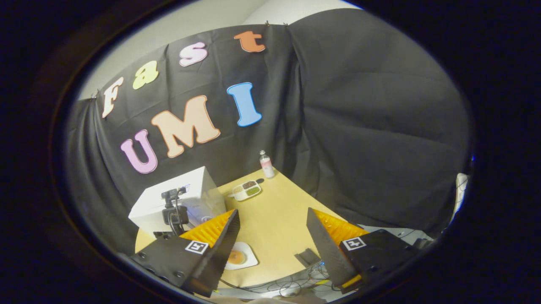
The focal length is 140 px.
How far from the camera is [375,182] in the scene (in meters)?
0.632

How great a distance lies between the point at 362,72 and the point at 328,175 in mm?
890

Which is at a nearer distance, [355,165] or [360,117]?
[360,117]

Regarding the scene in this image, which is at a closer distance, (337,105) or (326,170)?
(337,105)

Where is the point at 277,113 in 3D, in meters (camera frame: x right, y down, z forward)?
(0.054, -0.324, 0.867)

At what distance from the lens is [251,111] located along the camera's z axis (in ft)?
2.663

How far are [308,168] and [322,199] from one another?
0.402 m

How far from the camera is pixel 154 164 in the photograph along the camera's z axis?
2.098ft

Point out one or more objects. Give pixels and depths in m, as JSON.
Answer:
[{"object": "divided dish", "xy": [247, 190], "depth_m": 0.750}, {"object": "yellow wooden desk", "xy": [279, 219], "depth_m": 0.501}]

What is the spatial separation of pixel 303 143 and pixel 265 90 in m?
0.544

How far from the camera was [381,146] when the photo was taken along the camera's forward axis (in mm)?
542

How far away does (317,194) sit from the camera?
1220 millimetres

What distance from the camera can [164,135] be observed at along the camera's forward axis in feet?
2.052

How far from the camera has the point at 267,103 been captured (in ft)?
2.740

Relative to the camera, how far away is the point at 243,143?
863 mm

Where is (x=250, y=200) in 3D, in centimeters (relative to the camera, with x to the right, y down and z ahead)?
(-10.4, 26.3, 67.1)

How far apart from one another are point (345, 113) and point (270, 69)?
599 millimetres
